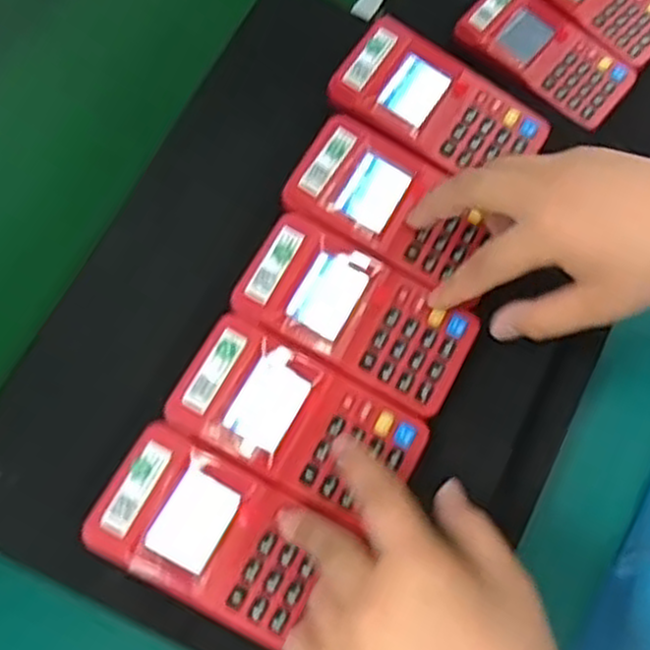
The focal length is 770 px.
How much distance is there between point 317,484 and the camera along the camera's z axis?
39.1 centimetres

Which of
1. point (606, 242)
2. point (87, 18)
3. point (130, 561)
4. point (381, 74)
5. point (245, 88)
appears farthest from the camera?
point (87, 18)

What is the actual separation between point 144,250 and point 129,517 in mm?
174

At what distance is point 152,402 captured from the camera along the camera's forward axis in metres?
0.49

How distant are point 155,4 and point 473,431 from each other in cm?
56.3

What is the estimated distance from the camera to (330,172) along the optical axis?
1.363ft

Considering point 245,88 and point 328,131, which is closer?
point 328,131

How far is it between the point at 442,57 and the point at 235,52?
0.425 feet

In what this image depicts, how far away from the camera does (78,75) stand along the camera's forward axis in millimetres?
814

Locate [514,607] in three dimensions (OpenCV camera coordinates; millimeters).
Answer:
(74, 108, 304)

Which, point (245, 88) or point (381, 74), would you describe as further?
point (245, 88)

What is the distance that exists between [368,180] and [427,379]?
0.11 meters

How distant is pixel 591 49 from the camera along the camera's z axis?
496 mm

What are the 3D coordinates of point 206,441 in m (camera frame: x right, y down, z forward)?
(-0.055, 0.054, 0.391)

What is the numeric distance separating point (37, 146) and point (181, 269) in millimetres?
427

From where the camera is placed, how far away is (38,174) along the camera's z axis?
847mm

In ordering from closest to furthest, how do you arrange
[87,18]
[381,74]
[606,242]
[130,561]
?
1. [606,242]
2. [130,561]
3. [381,74]
4. [87,18]

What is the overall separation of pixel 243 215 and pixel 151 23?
388 millimetres

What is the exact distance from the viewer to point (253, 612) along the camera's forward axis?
0.38 meters

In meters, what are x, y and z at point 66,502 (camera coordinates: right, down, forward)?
(-0.136, 0.093, 0.452)

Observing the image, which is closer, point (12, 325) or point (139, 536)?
point (139, 536)

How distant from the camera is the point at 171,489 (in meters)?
0.39

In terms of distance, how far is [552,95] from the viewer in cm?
49.2
